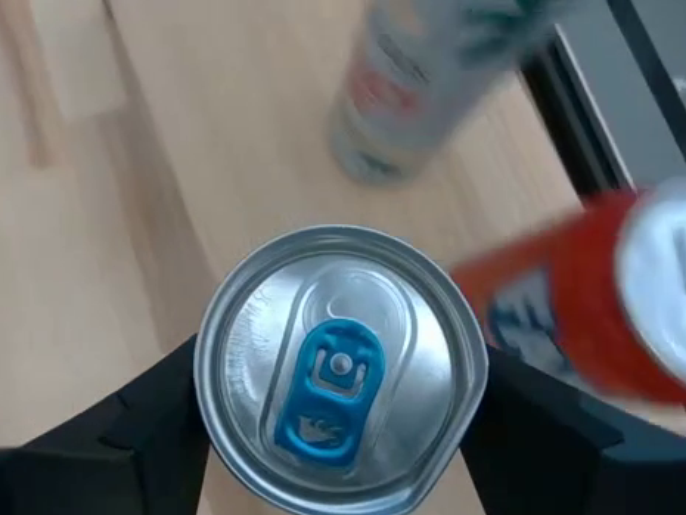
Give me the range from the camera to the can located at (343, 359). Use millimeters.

About 87 mm.

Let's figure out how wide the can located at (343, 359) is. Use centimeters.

About 5.1 cm.

